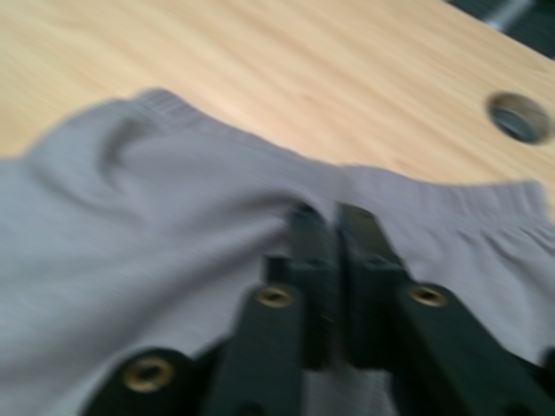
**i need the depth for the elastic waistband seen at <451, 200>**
Somewhere near 0.205 m.

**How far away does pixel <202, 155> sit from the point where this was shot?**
Pixel <202, 155> sits about 0.183 m away.

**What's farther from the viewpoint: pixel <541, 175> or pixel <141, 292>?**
Pixel <541, 175>.

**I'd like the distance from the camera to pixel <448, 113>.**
0.257 m.

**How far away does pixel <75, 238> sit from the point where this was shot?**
The depth is 0.172 m.

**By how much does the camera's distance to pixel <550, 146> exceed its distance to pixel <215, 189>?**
It's 0.082 m farther away.

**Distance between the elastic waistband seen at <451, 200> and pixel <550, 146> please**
That's roughly 0.111 m.

